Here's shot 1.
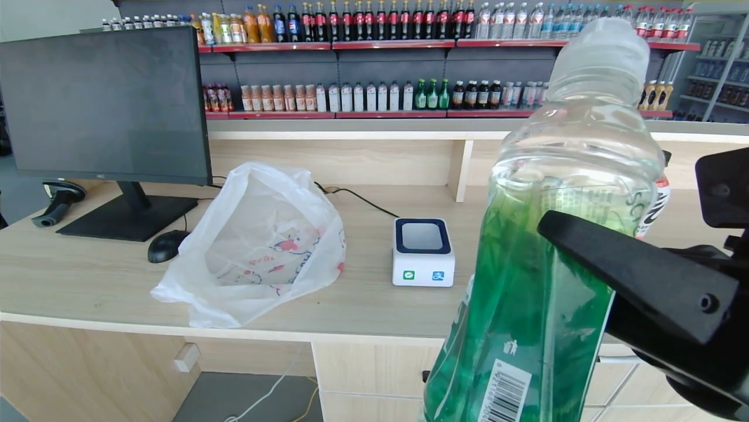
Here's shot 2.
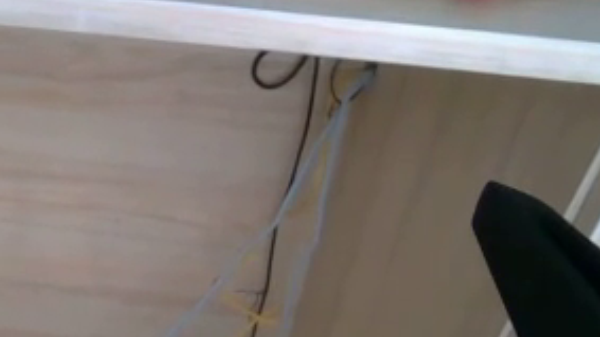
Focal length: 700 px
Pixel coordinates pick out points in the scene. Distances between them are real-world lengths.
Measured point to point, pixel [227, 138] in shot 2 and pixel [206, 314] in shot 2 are 30 centimetres apart.
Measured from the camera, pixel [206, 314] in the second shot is 102 centimetres away.
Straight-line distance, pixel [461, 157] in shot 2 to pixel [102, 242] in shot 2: 57 centimetres.
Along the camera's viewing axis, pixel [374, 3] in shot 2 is 33 centimetres out.
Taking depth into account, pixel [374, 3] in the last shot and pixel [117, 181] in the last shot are 63 centimetres apart.
